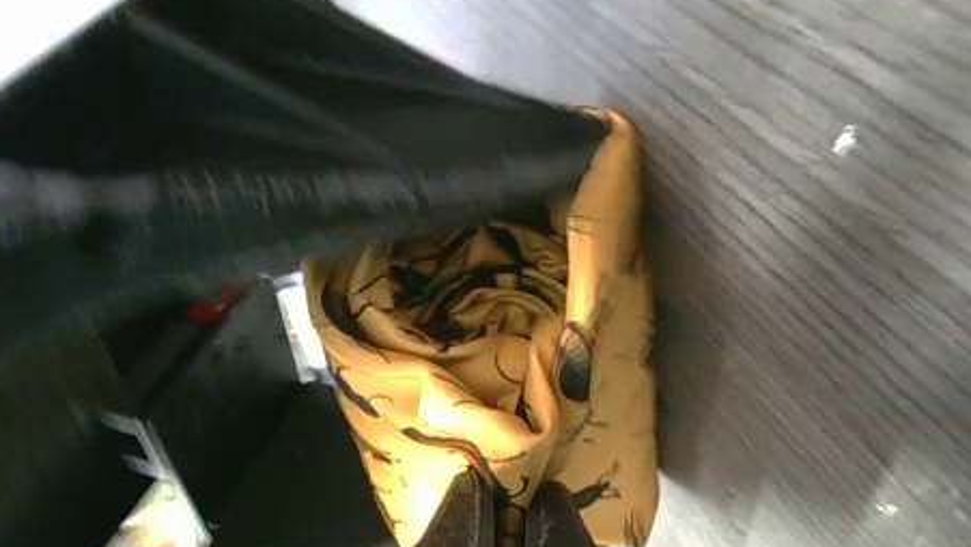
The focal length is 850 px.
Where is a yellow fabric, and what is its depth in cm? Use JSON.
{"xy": [485, 345], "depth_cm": 13.7}
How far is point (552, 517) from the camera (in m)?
0.120
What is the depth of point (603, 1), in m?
0.136
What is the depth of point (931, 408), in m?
0.099
